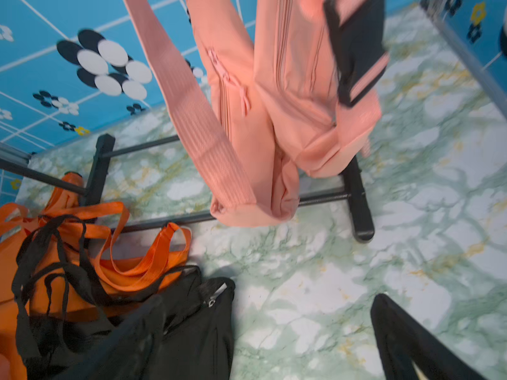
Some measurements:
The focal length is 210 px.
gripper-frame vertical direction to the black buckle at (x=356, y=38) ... Up
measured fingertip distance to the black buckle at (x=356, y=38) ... 0.142 m
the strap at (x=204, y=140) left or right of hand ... Left
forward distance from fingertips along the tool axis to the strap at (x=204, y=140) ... 0.098 m
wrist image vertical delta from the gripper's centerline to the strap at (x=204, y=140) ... Up: 0.044 m
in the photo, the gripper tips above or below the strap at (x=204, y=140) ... Below
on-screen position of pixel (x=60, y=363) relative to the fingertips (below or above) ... Below
